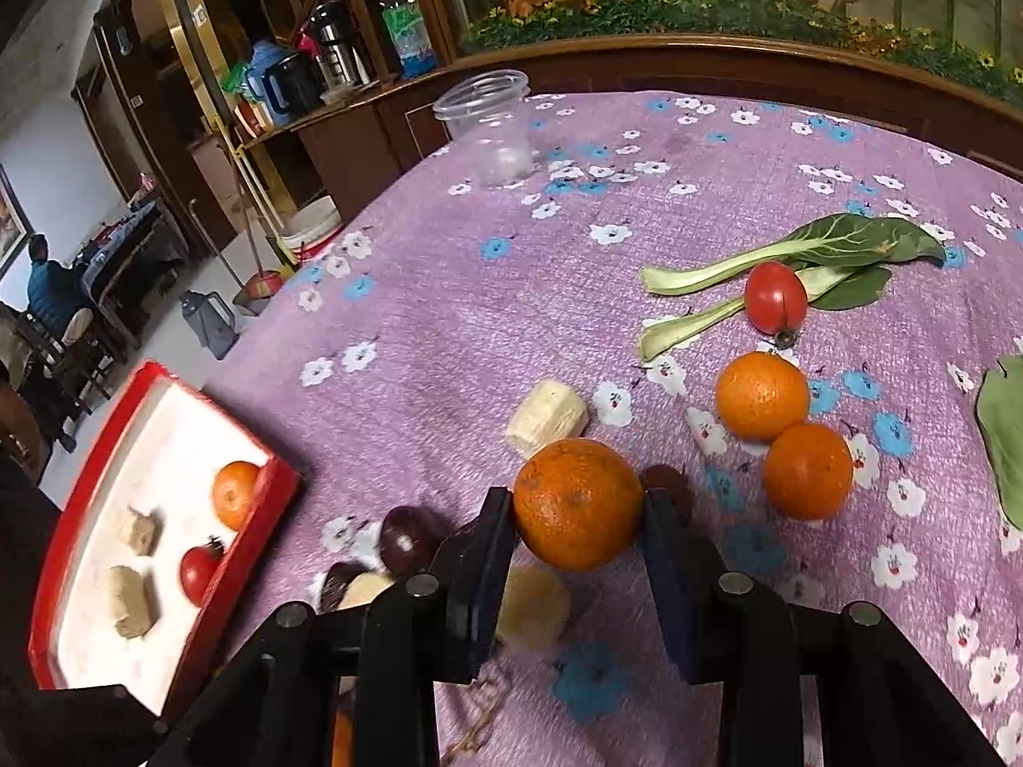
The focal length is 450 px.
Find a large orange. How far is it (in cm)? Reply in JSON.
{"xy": [576, 494], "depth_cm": 10.9}
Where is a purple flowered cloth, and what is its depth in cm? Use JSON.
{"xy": [391, 362], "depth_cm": 22.6}
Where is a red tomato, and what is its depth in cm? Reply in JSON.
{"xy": [773, 293], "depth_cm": 18.1}
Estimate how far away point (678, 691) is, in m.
0.12
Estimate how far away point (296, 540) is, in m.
0.17
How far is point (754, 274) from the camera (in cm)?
19.1
